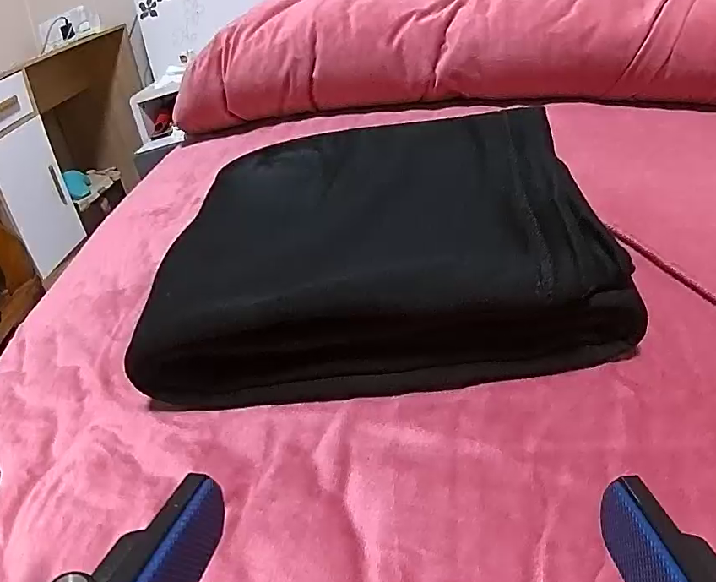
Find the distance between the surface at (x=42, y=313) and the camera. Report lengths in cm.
47.4cm.
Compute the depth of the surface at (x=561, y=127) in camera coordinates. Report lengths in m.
0.563m.
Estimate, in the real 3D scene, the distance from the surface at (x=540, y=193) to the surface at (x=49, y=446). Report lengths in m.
0.368m.
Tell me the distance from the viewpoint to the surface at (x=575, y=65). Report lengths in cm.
59.9cm.
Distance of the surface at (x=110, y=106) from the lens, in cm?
207.4cm.
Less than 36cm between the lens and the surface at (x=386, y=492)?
Yep.
